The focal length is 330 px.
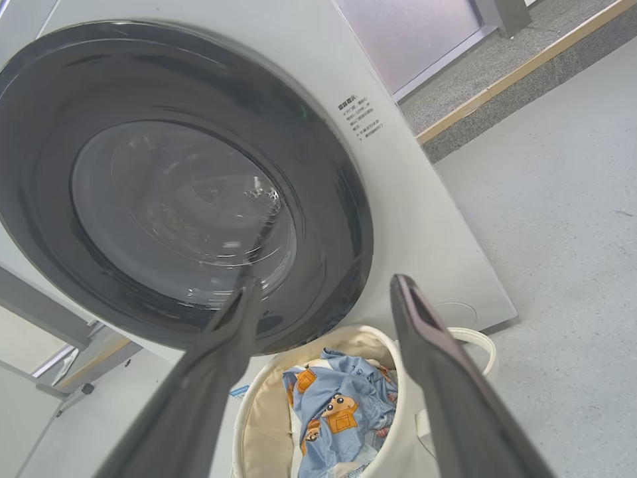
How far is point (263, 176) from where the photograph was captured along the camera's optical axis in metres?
0.39

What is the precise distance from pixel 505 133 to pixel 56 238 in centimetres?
106.3

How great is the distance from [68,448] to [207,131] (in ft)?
6.07

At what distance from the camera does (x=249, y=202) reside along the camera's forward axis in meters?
0.44

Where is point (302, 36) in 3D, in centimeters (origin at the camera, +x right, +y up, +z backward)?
(-1.6, 19.1, -30.5)

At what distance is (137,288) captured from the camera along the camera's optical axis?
0.52m

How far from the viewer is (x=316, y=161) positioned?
13.08 inches

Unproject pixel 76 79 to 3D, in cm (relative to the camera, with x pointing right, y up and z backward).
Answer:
(-23.3, 15.3, -30.8)

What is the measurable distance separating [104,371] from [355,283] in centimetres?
189.9

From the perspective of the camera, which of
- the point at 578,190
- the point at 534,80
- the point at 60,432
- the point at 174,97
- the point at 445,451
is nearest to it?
the point at 445,451

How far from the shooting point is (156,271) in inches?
20.89

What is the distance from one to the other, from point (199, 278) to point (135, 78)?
0.32m

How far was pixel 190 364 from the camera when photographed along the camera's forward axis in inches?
2.87

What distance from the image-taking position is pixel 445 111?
984 mm

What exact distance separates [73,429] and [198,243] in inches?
67.74

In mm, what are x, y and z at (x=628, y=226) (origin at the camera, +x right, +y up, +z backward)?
(532, 21, -531)

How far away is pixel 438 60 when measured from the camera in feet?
3.83

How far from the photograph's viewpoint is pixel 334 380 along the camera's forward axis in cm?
45.7

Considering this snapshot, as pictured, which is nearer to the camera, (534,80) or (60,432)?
(534,80)

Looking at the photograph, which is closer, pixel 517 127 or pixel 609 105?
pixel 609 105

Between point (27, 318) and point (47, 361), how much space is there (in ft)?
1.84

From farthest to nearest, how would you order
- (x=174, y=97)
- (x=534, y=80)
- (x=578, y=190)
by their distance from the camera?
1. (x=534, y=80)
2. (x=578, y=190)
3. (x=174, y=97)
